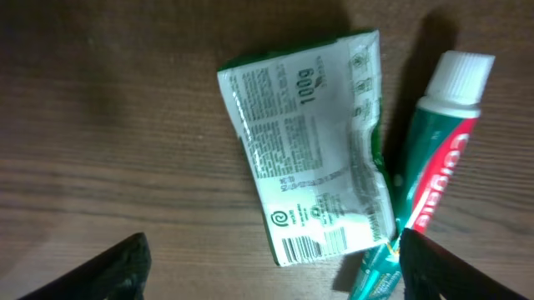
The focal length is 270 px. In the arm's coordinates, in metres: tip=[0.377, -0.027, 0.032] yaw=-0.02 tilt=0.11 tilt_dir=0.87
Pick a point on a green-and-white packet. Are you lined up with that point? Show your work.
Green-and-white packet: pixel (303, 95)
Spot straight below the gripper: (262, 229)
Offset right in the image ≈ 0.013 m
Offset up in the image ≈ 0.052 m
Image right, in the arm's axes = (cos(yaw), sin(yaw)) = (cos(-0.02), sin(-0.02)) = (1.000, -0.020)
Image up, in the arm's axes = (-sin(yaw), cos(yaw)) = (0.020, 1.000)
Move = offset right × image right + offset up × image up = 0.013 × (1.000, -0.020) + 0.052 × (0.020, 1.000) = (0.014, 0.052) m
Goal = tip + move = (0.377, -0.027) + (0.014, 0.052) = (0.391, 0.025) m
Length of the move = √(0.014² + 0.052²) = 0.054 m
Lined up (within 0.02 m)? 0.054 ≥ 0.02, so no
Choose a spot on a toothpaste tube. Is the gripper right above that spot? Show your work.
Toothpaste tube: pixel (447, 112)
Spot straight below the gripper: (262, 229)
Offset right in the image ≈ 0.072 m
Offset up in the image ≈ 0.043 m
Image right, in the arm's axes = (cos(yaw), sin(yaw)) = (cos(-0.02), sin(-0.02)) = (1.000, -0.020)
Image up, in the arm's axes = (-sin(yaw), cos(yaw)) = (0.020, 1.000)
Move = offset right × image right + offset up × image up = 0.072 × (1.000, -0.020) + 0.043 × (0.020, 1.000) = (0.073, 0.042) m
Goal = tip + move = (0.377, -0.027) + (0.073, 0.042) = (0.450, 0.015) m
Length of the move = √(0.073² + 0.042²) = 0.084 m
Lined up (within 0.02 m)? 0.084 ≥ 0.02, so no
